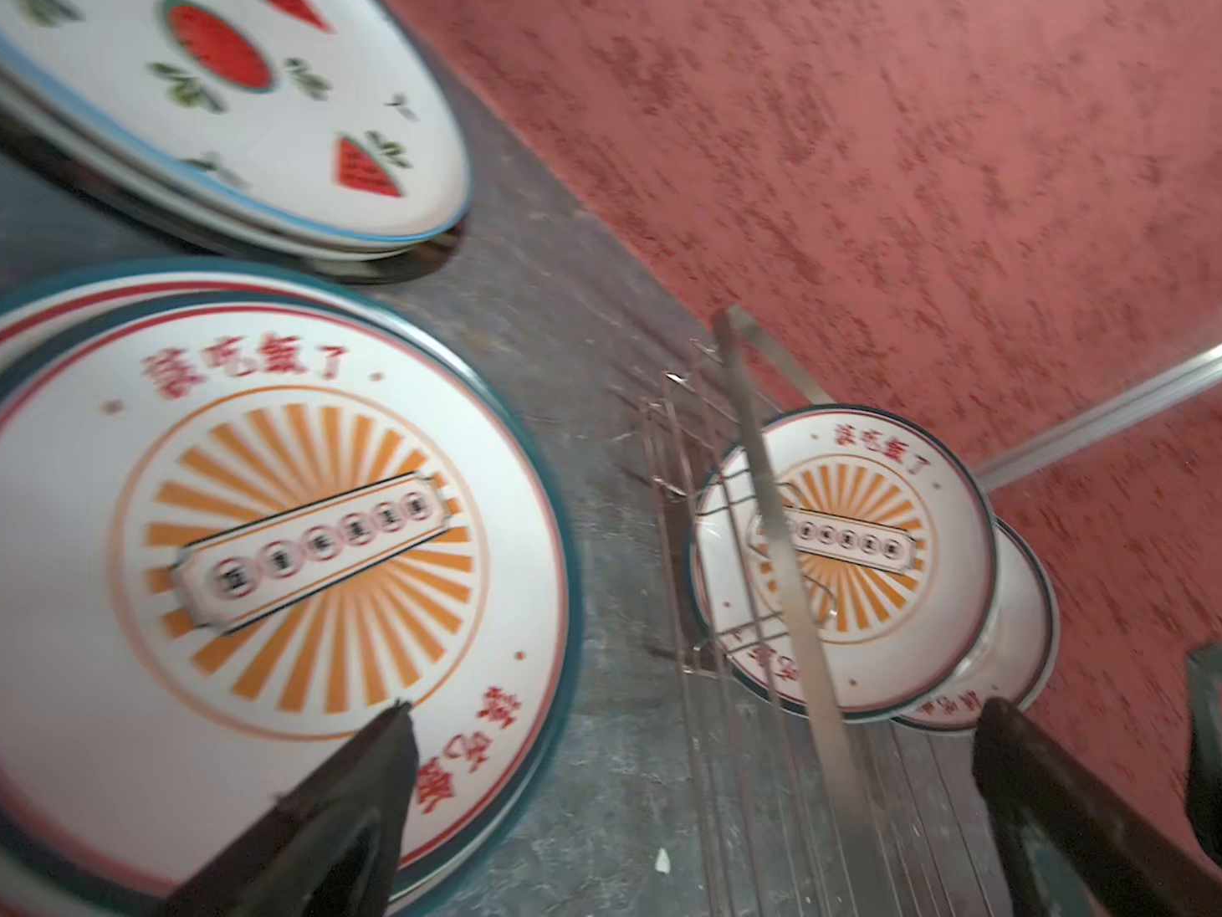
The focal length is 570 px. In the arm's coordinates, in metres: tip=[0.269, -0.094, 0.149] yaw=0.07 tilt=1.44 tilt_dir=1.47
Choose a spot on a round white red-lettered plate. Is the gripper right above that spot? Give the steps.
Round white red-lettered plate: at (1011, 674)
Going straight down, the gripper lands at: (298, 893)
Gap right in the image ≈ 0.382 m
Gap up in the image ≈ 0.164 m
Image right, in the arm's axes = (cos(yaw), sin(yaw)) = (cos(0.07), sin(0.07)) = (0.998, 0.070)
Image up, in the arm's axes = (-sin(yaw), cos(yaw)) = (-0.070, 0.998)
Move = gap right × image right + gap up × image up = 0.382 × (0.998, 0.070) + 0.164 × (-0.070, 0.998) = (0.370, 0.190) m
Target = tip + move = (0.269, -0.094) + (0.370, 0.190) = (0.639, 0.096) m
Length of the move = √(0.370² + 0.190²) = 0.416 m
Lined up (within 0.02 m)? 0.416 ≥ 0.02, so no
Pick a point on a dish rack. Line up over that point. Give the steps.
Dish rack: at (838, 814)
Going straight down, the gripper lands at: (298, 893)
Gap right in the image ≈ 0.128 m
Gap up in the image ≈ 0.027 m
Image right, in the arm's axes = (cos(yaw), sin(yaw)) = (cos(0.07), sin(0.07)) = (0.998, 0.070)
Image up, in the arm's axes = (-sin(yaw), cos(yaw)) = (-0.070, 0.998)
Move = gap right × image right + gap up × image up = 0.128 × (0.998, 0.070) + 0.027 × (-0.070, 0.998) = (0.126, 0.036) m
Target = tip + move = (0.269, -0.094) + (0.126, 0.036) = (0.395, -0.058) m
Length of the move = √(0.126² + 0.036²) = 0.131 m
Lined up already (within 0.02 m)? 0.131 ≥ 0.02, so no
